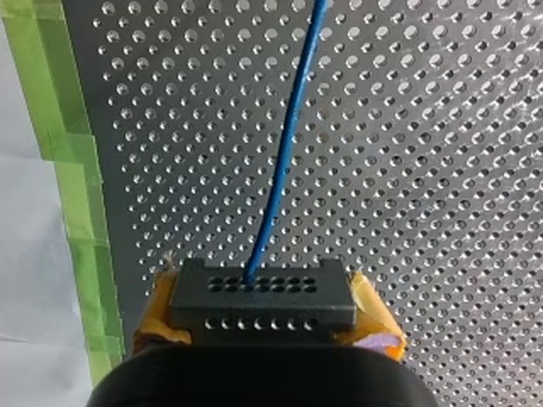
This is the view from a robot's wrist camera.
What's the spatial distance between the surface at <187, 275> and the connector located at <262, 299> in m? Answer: 0.021 meters
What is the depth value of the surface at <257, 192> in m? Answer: 0.448 meters
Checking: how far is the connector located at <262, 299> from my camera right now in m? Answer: 0.113 meters
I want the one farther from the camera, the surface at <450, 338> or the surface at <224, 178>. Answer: the surface at <450, 338>
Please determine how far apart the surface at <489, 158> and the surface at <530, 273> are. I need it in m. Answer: 0.128 meters
